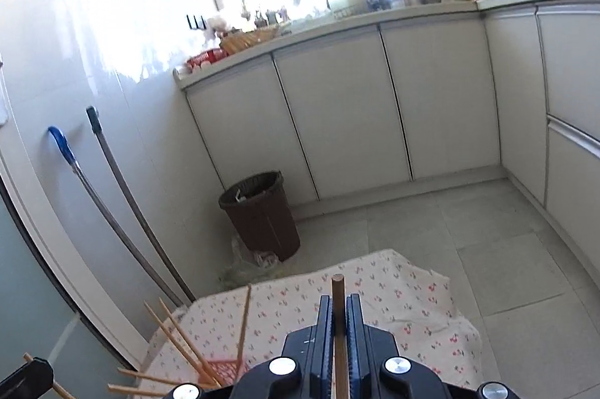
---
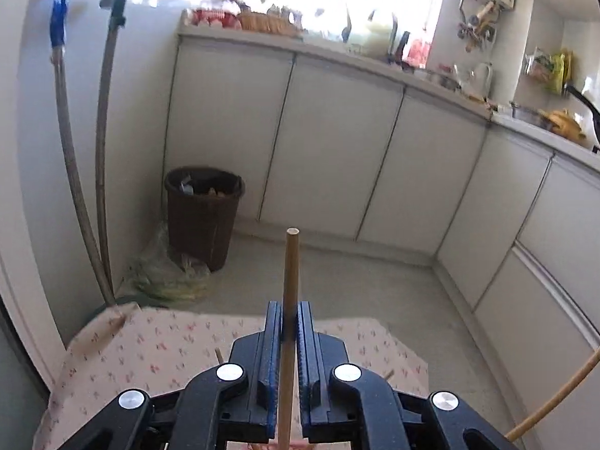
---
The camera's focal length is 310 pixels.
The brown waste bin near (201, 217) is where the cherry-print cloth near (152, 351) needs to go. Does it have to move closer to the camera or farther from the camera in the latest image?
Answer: farther
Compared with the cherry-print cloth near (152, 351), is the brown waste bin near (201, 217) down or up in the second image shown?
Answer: up
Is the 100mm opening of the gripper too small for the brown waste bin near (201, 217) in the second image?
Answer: yes
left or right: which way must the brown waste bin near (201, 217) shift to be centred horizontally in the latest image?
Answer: right
